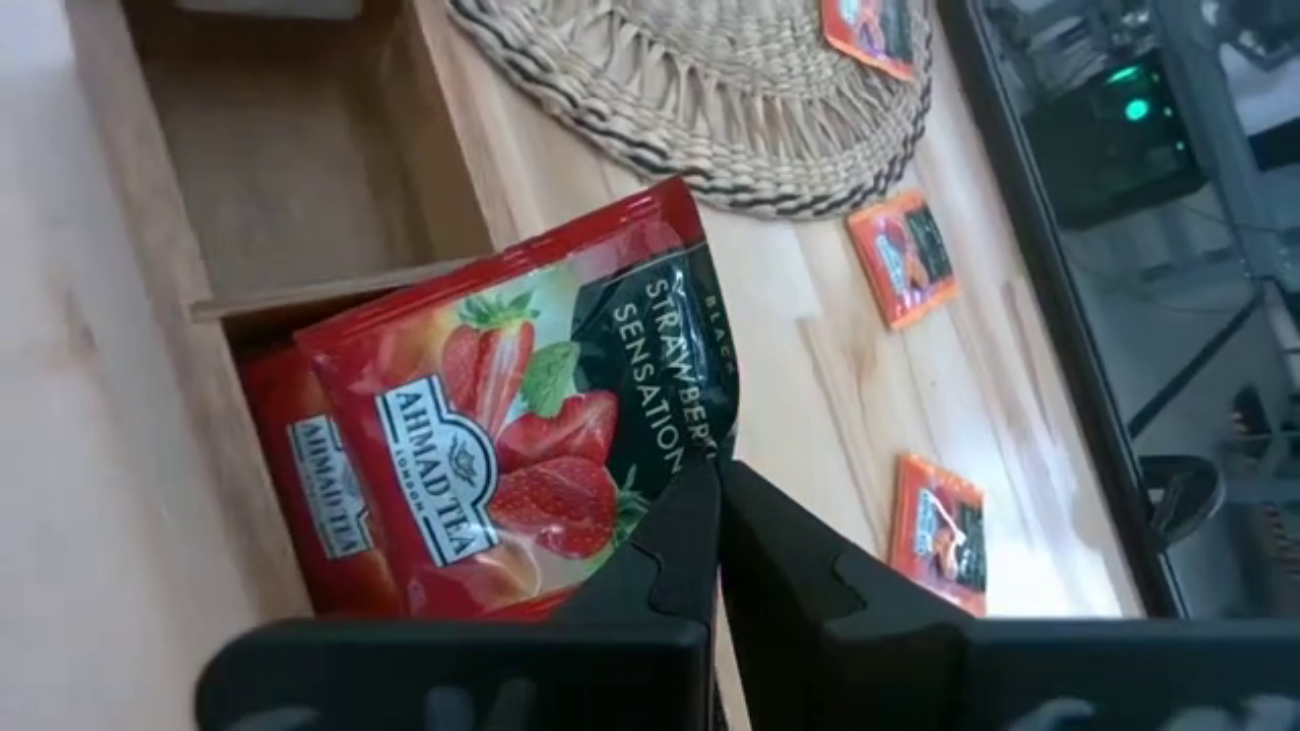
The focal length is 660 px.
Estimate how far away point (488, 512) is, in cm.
11.3
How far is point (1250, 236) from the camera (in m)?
2.420
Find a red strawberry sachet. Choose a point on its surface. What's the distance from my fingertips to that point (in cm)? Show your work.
Where the fingertips would meet: pixel (722, 484), depth ~ 10.9 cm
Red strawberry sachet: pixel (531, 382), depth ~ 11.4 cm
Forward = object depth - fingertip depth = 11.4 - 10.9 = 0.5 cm
Right of the fingertips ~ -3.2 cm
Down from the fingertips ~ -1.7 cm
Straight-line distance = sqrt(forward**2 + right**2 + down**2) = sqrt(0.5**2 + (-3.2)**2 + (-1.7)**2) = 3.7 cm
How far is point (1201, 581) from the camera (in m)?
2.705
